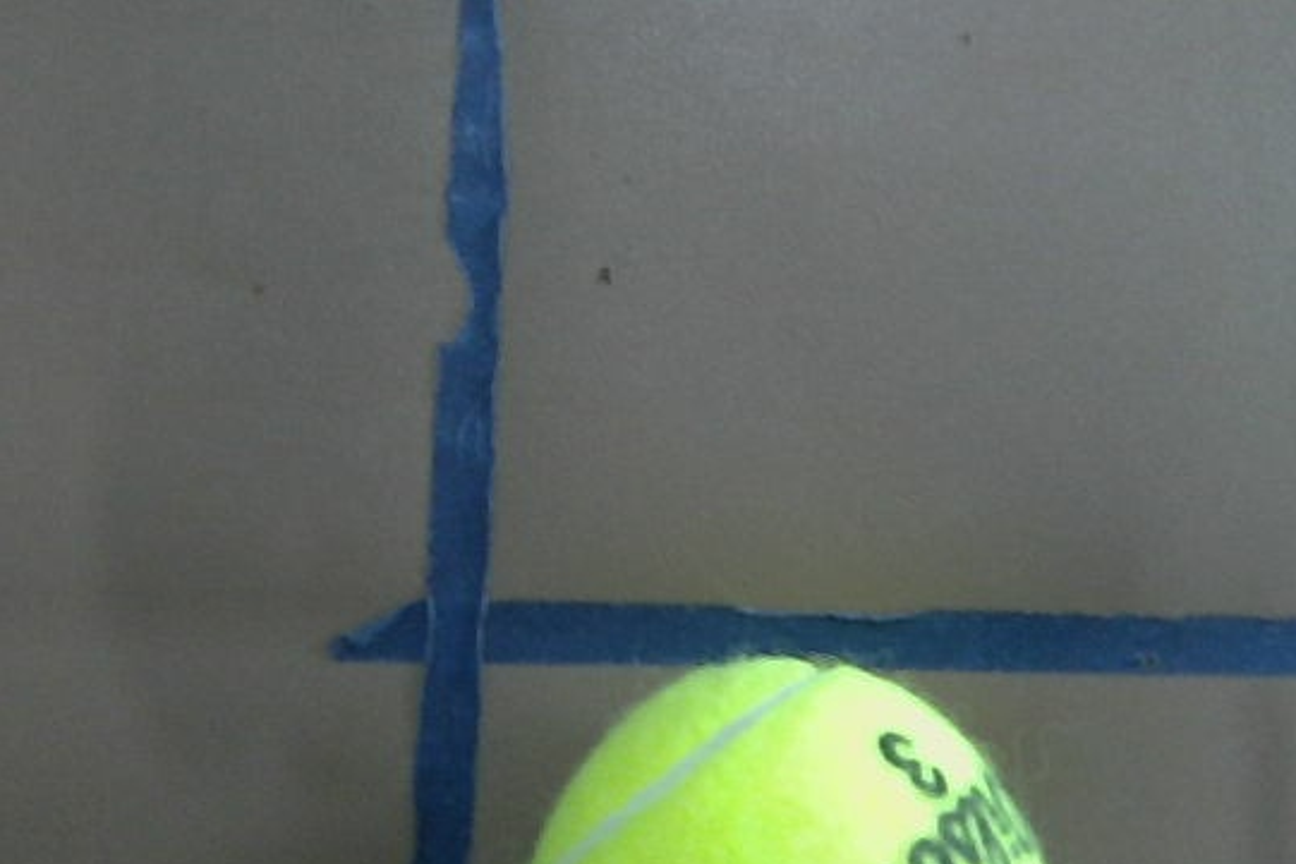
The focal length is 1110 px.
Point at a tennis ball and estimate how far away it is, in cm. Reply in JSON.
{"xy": [779, 786], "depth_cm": 12.6}
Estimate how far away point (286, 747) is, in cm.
17.5
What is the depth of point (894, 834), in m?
0.12
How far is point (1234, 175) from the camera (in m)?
0.19
